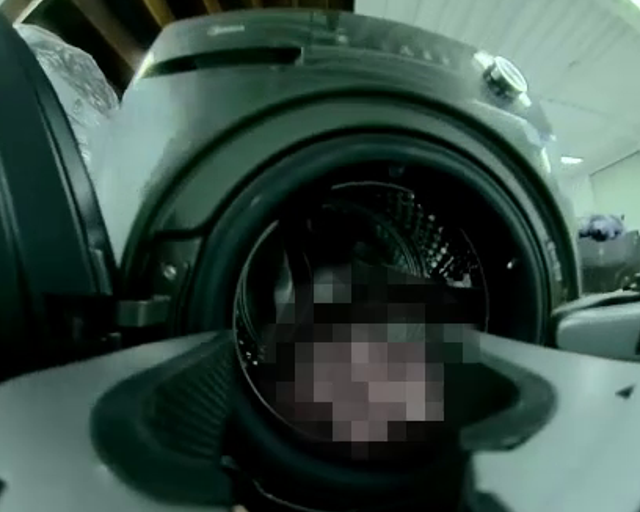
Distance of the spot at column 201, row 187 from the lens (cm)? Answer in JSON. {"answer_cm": 18.0}
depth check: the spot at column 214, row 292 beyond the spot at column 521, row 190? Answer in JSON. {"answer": false}
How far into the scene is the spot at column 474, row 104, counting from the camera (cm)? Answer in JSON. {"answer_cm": 20.0}
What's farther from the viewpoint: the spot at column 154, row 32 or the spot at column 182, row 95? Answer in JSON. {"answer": "spot at column 154, row 32"}
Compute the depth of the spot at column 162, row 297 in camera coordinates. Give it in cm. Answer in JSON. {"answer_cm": 17.4}
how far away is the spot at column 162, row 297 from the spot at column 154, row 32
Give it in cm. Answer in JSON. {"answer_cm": 158.2}
